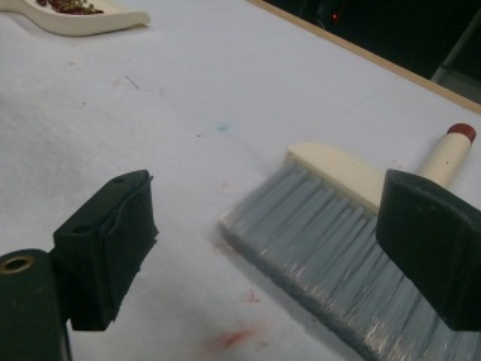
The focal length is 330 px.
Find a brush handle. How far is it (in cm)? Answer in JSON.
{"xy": [442, 163], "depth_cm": 22.7}
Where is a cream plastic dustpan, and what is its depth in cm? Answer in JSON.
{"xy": [72, 26], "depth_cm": 29.1}
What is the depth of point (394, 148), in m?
0.274
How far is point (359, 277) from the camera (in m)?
0.157
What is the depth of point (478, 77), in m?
1.384
